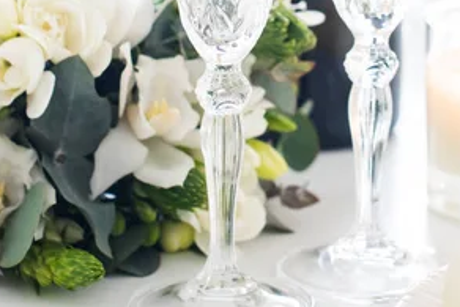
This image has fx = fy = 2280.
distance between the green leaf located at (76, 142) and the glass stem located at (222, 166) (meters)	0.059
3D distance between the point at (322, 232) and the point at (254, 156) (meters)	0.043
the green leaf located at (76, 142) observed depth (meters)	0.767
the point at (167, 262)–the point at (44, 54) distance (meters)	0.092
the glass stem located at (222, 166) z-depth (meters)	0.738
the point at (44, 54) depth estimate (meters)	0.763
